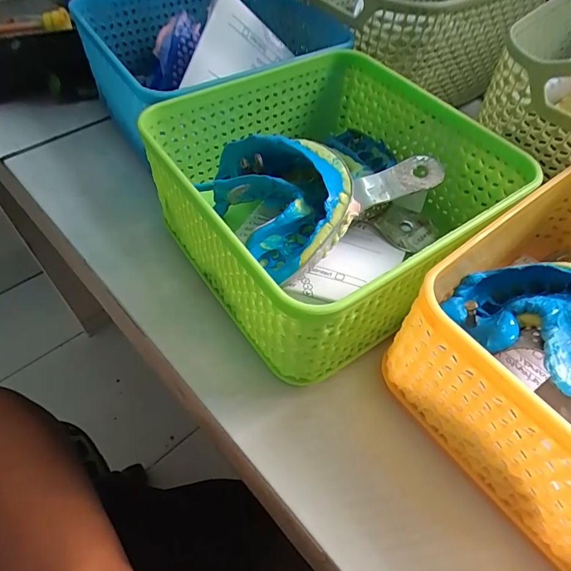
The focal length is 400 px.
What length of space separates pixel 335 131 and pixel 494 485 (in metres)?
0.203

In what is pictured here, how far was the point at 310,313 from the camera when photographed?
0.399ft

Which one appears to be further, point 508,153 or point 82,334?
point 82,334

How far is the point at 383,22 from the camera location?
21.6 cm

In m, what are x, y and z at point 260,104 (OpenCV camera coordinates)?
(-0.013, -0.094, 0.210)

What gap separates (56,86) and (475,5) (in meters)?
0.276

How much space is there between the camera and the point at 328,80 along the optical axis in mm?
225

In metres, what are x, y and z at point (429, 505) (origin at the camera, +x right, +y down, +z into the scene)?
(0.053, 0.081, 0.148)

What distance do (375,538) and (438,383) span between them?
0.194ft

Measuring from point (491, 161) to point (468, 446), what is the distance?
0.123 m

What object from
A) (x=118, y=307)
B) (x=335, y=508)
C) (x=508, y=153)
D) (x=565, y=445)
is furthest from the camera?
(x=118, y=307)

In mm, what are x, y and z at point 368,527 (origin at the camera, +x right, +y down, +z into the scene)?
(30, 86, 144)

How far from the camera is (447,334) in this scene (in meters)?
0.120

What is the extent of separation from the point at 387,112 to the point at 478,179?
0.062 meters

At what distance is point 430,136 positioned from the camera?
203mm

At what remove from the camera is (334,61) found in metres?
0.217

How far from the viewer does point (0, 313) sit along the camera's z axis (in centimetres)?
108.6

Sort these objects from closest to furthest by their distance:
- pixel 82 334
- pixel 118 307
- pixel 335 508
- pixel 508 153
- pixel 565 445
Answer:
pixel 565 445
pixel 335 508
pixel 508 153
pixel 118 307
pixel 82 334

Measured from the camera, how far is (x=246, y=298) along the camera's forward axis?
0.156 m

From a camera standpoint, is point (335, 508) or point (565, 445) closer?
point (565, 445)

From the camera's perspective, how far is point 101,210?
0.234m

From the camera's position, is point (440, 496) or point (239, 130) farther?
point (239, 130)

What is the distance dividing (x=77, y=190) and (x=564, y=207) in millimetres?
266
